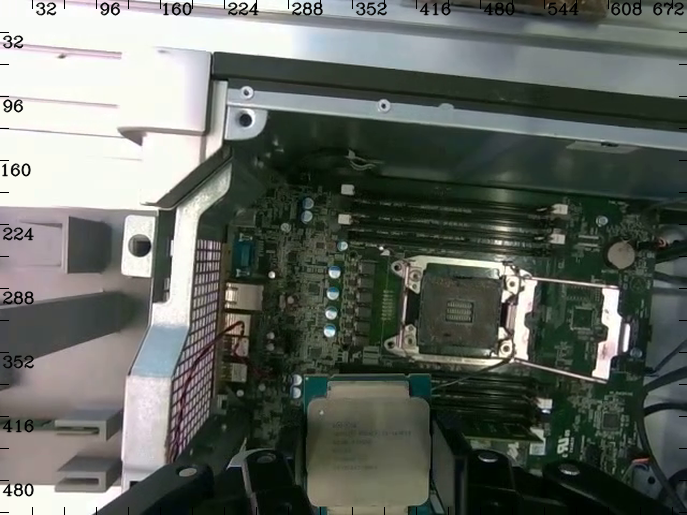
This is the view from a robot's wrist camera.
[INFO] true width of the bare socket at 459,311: 68 mm
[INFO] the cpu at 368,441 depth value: 147 mm
